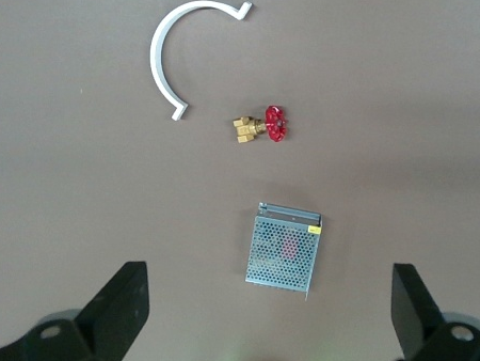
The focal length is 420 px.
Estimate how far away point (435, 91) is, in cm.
60.3
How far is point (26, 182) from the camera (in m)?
0.656
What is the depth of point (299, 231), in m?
0.611
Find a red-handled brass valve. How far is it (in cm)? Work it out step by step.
Position in the image: (274, 124)
Endpoints: (234, 125), (286, 123)
Apparent span = sqrt((286 - 234)^2 + (125 - 123)^2) = 52 px
True span: about 7.6 cm
Depth = focal length * true span / apparent span = 420 * 7.6 / 52 = 61.4 cm
